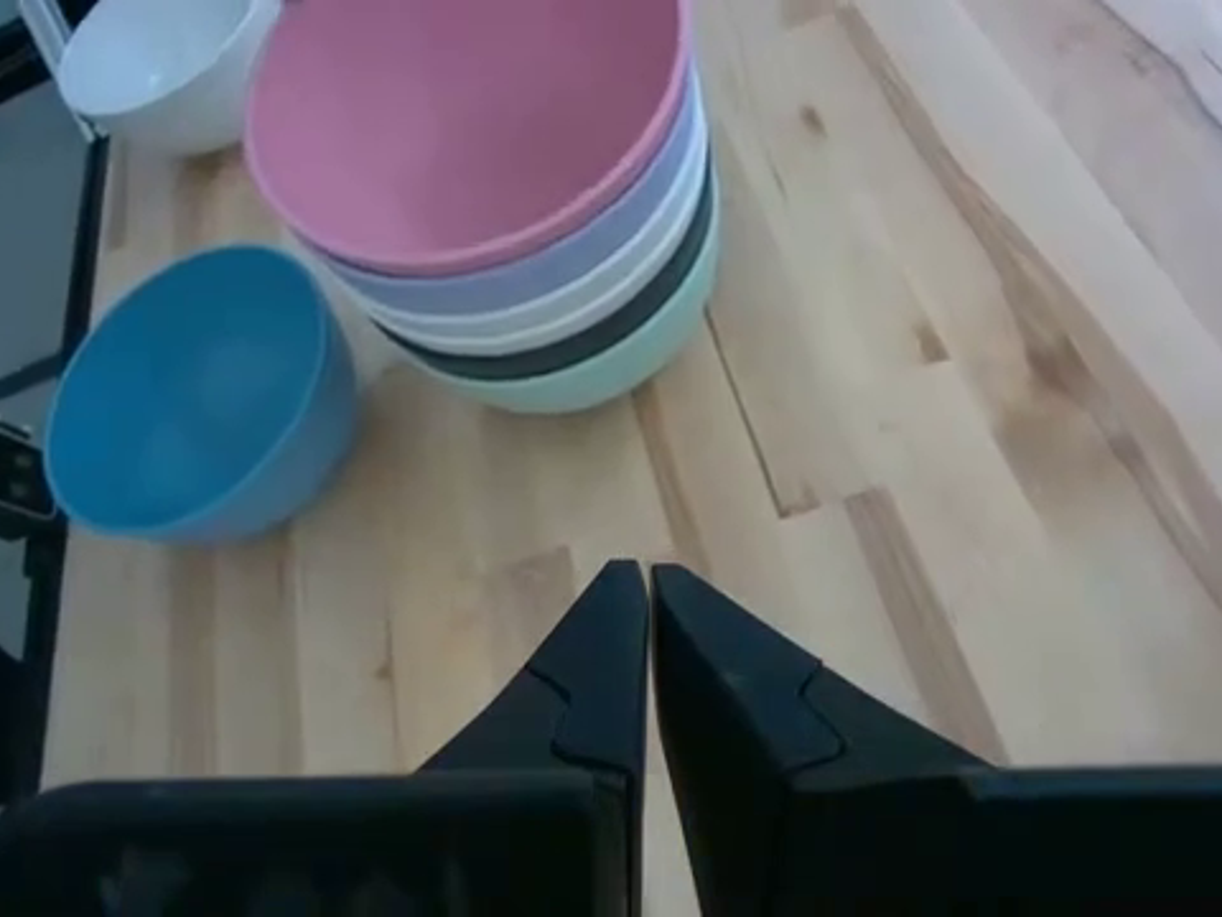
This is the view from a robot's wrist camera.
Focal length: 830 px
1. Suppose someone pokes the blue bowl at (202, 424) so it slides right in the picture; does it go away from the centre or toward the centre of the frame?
Toward the centre.
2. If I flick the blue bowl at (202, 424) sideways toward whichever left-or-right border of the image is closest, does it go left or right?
Left.
